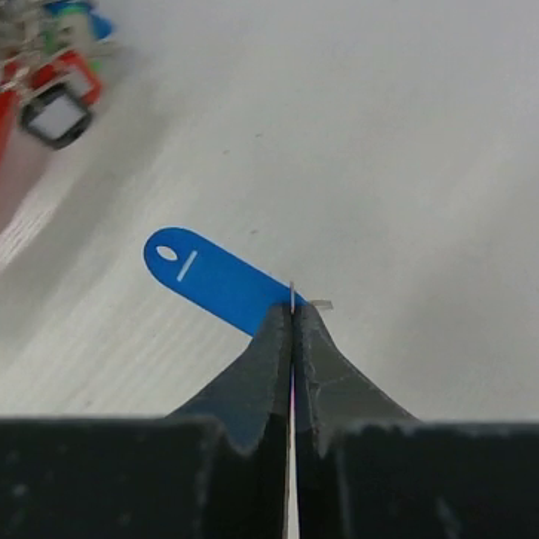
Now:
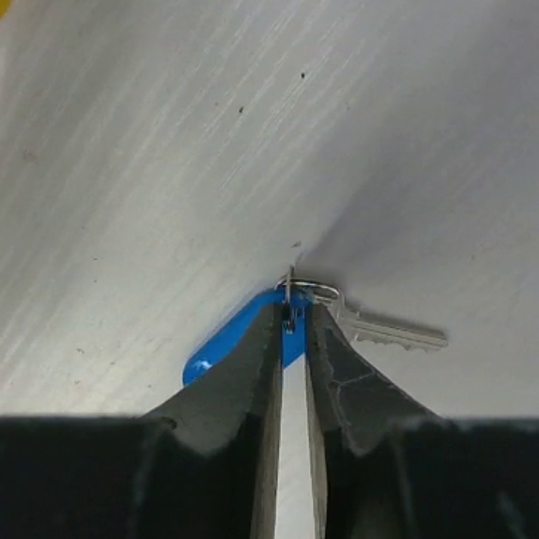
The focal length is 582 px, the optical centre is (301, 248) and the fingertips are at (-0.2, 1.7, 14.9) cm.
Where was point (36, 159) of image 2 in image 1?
[112, 176]
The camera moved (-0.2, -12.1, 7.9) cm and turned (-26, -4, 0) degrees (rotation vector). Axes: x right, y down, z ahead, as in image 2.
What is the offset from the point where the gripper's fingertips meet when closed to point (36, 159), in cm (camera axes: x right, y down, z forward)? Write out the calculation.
Match in image 1: (112, 176)
Lens distortion: small
With the camera's turn undone = (112, 176) rotated by (26, 4, 0) degrees = (127, -125)
Disparity in y = -125 - 159 = -284 px
Pixels from centre = -125 - 248 = -373 px
Depth = (focal length · move down - pixels from centre · move ahead) / disparity = (582 · (-12.1) - (-373) · 7.9) / (-284) = (-7042.2 - (-2946.7)) / (-284) = -4095.5 / (-284) = 14.4 cm
Right of the camera = (x - centre x) · depth / focal length = (36 - 301) · 14.4 / 582 = -6.6 cm
Down from the camera = (y - centre y) · depth / focal length = (159 - 248) · 14.4 / 582 = -2.2 cm
Offset = (right, down, depth) - fingertips = (-6.6, -2.2, 14.4) - (-0.2, 1.7, 14.9) = (-6.4, -3.9, -0.5) cm
Would closing now pinch that exact spot? no
